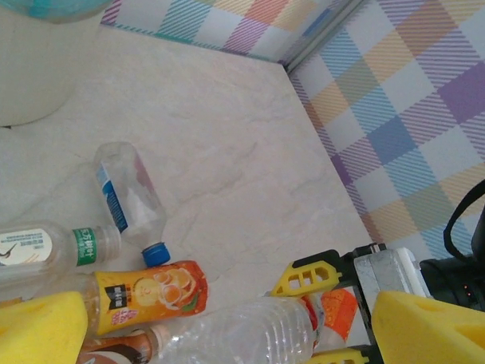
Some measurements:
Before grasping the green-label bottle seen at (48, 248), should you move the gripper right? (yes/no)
No
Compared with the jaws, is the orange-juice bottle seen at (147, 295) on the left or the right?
Left
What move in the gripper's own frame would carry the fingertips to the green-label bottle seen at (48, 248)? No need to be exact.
17cm to the left; 11cm down; 17cm forward
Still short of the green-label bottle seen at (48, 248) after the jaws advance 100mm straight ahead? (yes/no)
Yes
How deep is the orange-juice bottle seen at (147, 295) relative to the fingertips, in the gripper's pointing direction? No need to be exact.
18cm
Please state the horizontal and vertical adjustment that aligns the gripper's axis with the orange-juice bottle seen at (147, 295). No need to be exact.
8cm to the left; 17cm down
